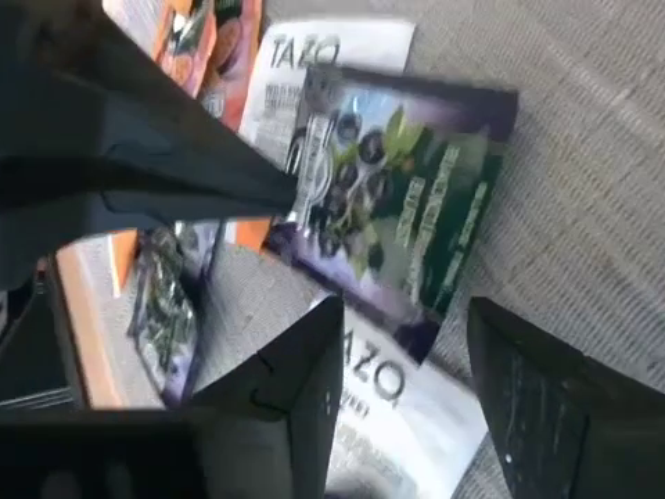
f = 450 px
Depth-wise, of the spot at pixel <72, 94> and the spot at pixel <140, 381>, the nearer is the spot at pixel <72, 94>.
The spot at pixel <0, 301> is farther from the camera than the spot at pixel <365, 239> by 0.9 inches.
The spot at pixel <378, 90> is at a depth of 4.7 inches.
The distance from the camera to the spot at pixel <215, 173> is 5.1 inches.
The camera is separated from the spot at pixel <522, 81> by 3.9 inches.
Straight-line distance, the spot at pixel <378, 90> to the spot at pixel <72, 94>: 2.8 inches.
